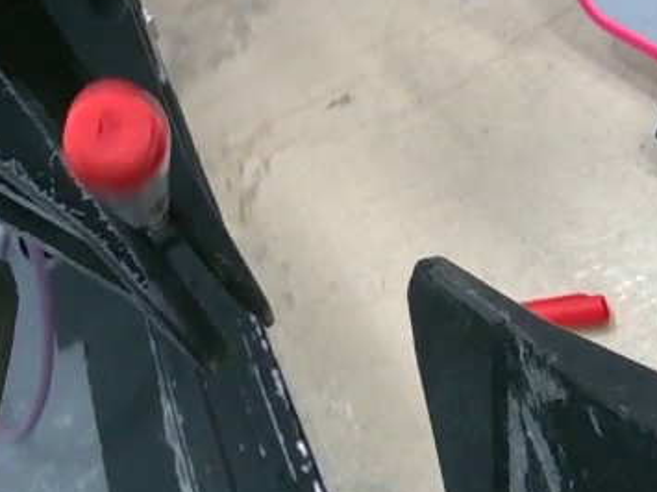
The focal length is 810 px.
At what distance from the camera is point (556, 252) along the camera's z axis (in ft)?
1.137

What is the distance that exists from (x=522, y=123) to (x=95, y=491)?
0.280 meters

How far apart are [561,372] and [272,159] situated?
14.20 inches

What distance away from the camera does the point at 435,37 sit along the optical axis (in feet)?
1.404

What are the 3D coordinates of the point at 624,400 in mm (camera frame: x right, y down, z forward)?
(31, 16, 91)

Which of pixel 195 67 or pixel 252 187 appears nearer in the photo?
pixel 252 187

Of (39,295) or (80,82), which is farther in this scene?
(39,295)

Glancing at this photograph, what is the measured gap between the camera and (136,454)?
40.8 centimetres

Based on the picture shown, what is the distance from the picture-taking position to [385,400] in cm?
35.8

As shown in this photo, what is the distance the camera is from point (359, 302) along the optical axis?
0.385 metres

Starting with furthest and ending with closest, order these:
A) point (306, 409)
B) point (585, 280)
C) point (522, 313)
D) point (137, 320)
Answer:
point (137, 320) → point (306, 409) → point (585, 280) → point (522, 313)

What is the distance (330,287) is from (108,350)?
0.141 meters

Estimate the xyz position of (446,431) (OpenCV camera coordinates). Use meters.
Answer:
(0.018, 0.029, 0.133)

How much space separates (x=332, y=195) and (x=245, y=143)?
0.078 metres

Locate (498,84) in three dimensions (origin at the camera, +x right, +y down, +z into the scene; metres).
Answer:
(0.080, -0.078, 0.396)

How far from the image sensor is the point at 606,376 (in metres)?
0.103

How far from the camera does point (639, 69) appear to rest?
0.360 metres

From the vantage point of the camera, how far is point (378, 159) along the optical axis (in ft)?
1.357

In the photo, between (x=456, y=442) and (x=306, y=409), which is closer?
(x=456, y=442)

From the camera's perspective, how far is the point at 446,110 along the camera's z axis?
15.94 inches

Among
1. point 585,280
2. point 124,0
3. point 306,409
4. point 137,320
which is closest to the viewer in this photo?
point 124,0

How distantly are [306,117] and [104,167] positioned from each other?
385 mm

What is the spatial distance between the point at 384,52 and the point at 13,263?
0.940 ft
